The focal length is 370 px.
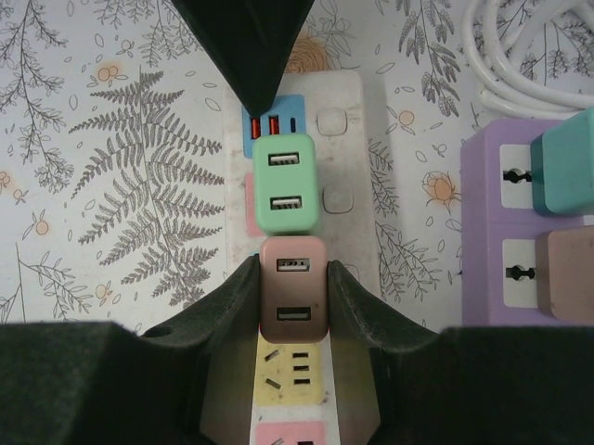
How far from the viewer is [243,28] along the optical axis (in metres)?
0.152

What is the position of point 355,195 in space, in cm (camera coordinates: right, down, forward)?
(2.9, -1.3, 18.9)

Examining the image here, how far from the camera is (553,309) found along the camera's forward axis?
0.164 m

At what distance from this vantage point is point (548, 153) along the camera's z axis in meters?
0.170

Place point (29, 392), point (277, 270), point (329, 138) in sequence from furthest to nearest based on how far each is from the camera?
point (329, 138) → point (277, 270) → point (29, 392)

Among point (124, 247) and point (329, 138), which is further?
point (124, 247)

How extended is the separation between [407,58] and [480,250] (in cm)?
12.7

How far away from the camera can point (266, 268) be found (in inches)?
5.43

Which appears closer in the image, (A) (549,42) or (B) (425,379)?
(B) (425,379)

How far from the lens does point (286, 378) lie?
0.162 meters

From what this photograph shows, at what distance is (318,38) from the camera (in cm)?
23.4

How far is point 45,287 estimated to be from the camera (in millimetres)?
222

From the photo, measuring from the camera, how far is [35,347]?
34 millimetres

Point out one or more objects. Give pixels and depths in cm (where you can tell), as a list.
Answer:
- brownish-pink plug (292, 297): 10.2 cm
- white power strip (347, 232): 18.7 cm
- coiled white cable (520, 46)
- green plug (286, 181): 14.5 cm
- purple power strip (506, 222): 18.4 cm

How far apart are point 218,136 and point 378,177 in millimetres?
102

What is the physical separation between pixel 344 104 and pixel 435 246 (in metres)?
0.097

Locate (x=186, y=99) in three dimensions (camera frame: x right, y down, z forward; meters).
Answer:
(-0.072, -0.078, 0.233)

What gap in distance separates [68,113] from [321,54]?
169mm
